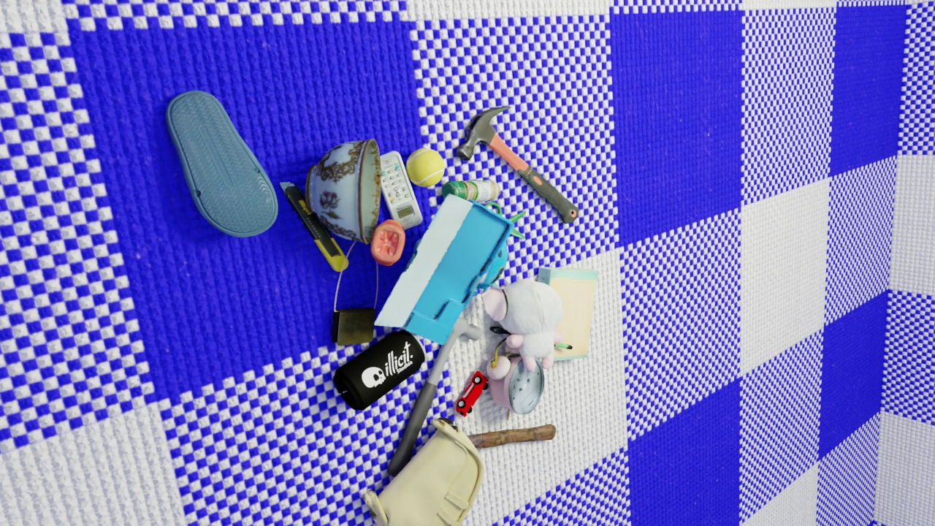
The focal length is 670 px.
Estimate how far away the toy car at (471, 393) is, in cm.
129.5
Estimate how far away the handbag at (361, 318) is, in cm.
110.2
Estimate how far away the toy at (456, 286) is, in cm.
119.6
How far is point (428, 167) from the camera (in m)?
1.10
